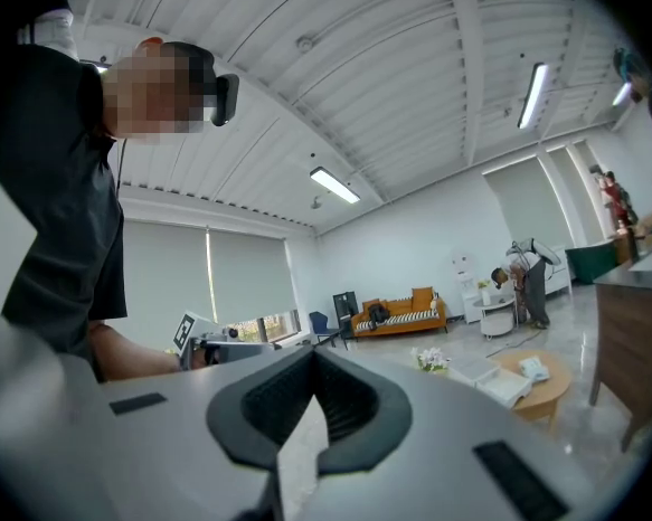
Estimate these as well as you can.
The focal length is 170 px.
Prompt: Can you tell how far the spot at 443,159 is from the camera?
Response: approx. 2.603m

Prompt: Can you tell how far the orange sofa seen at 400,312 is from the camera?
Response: approx. 3.159m

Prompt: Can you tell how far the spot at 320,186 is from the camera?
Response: approx. 2.884m

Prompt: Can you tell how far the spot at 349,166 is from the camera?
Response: approx. 2.284m

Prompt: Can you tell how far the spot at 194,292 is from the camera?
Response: approx. 2.132m

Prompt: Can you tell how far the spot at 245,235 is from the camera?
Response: approx. 3.099m

